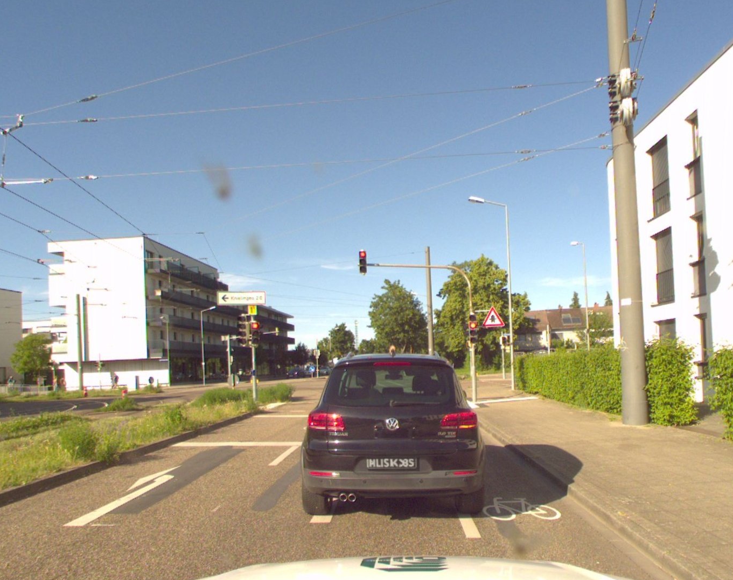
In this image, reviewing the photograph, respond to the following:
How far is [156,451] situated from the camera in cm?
927

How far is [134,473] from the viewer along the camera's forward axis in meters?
7.52

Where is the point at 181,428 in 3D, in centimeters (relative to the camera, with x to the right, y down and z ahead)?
(-395, 294, 1115)

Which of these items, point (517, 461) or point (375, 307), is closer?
point (517, 461)

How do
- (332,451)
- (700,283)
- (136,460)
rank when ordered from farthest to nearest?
(700,283) → (136,460) → (332,451)

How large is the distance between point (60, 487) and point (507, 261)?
20.3 meters

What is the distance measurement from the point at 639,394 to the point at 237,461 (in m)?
7.89

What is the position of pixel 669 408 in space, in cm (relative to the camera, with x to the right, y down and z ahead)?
(605, 232, 988)

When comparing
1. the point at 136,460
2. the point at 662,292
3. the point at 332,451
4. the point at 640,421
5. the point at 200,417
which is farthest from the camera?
the point at 662,292

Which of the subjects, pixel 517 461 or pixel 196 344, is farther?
pixel 196 344

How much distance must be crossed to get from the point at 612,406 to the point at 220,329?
222 feet

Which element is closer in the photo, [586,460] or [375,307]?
[586,460]

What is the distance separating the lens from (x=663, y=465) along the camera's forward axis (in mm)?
6274

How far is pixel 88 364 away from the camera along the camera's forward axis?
198ft

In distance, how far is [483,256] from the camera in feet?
169

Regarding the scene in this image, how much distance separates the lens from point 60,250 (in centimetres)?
6033

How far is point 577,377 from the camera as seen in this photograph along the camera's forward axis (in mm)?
14382

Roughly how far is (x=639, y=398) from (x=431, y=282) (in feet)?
138

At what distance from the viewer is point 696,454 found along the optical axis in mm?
6821

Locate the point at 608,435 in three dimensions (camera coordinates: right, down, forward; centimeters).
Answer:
(439, 258, 896)

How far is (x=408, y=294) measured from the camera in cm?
6738

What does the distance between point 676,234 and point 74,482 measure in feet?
54.4

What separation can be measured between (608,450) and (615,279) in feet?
14.8
